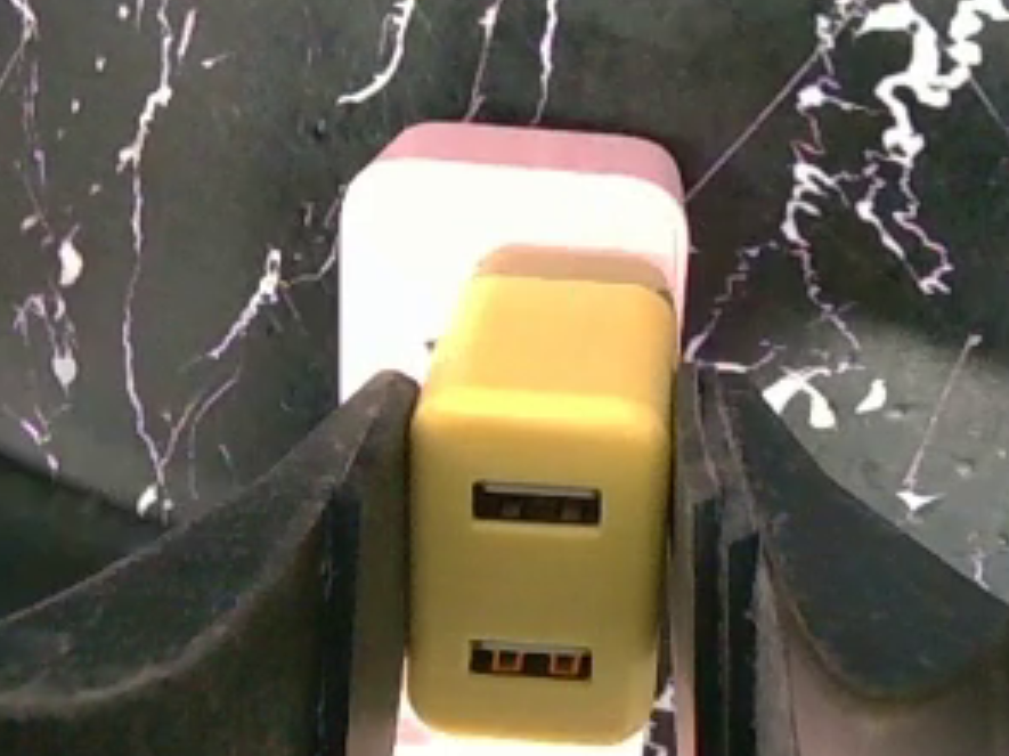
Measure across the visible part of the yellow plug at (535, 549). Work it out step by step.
Actual span ≈ 5.5 cm
Opposite edges: (526, 736), (550, 250)
Span in pixels = √((550 − 526)² + (736 − 250)²) = 487 px
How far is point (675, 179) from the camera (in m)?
0.17
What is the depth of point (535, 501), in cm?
13.0
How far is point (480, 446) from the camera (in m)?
0.13
